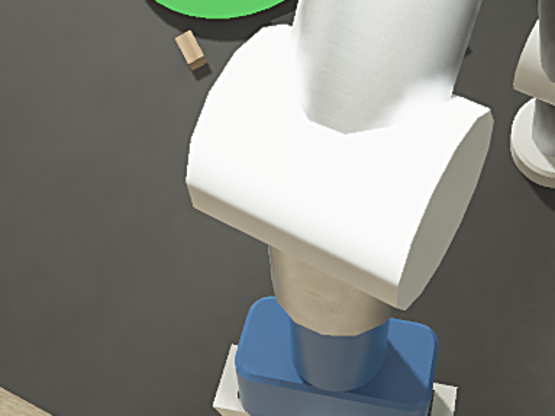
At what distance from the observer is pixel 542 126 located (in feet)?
2.709

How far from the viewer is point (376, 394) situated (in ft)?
1.318

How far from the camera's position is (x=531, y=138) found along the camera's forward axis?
2.889ft

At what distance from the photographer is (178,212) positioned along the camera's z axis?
96.9cm

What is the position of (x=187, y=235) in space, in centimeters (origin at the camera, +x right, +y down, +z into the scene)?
(-9.2, 2.8, 95.8)

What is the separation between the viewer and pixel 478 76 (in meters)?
0.953

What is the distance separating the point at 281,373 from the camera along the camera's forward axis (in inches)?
16.14

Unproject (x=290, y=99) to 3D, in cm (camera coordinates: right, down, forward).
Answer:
(0.4, -3.3, 28.0)

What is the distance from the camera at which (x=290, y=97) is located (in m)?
0.280

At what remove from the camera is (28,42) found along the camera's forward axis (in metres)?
1.082

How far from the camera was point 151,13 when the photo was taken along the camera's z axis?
1063 mm
